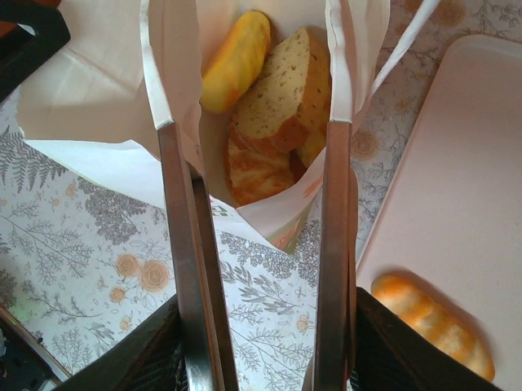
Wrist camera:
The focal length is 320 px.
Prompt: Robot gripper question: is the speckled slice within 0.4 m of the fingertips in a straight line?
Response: Yep

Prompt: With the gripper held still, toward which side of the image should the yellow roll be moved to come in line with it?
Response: Right

